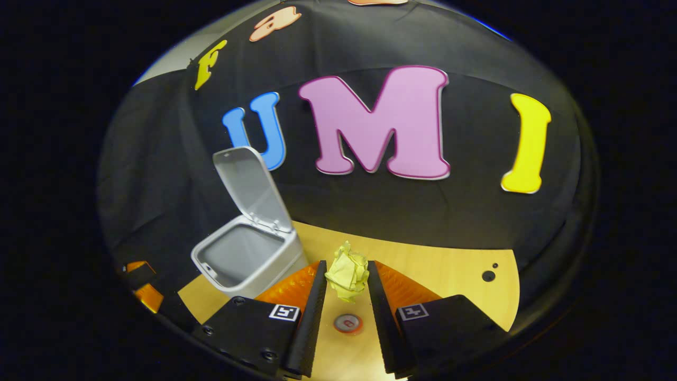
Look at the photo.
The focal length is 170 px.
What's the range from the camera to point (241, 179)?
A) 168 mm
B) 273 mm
B

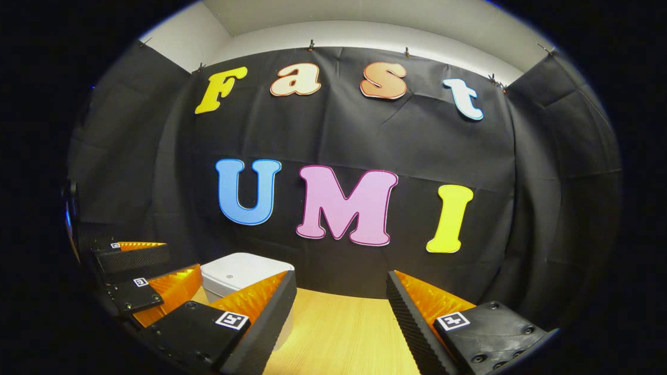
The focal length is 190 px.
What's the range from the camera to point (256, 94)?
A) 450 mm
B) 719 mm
B

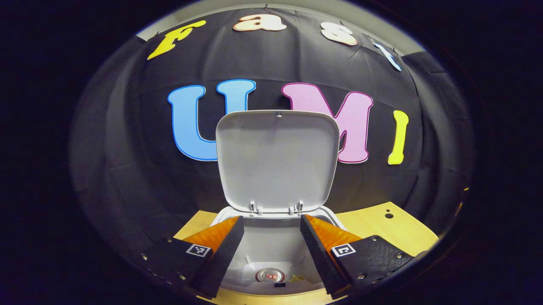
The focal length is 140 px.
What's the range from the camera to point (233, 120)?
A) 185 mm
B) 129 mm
A

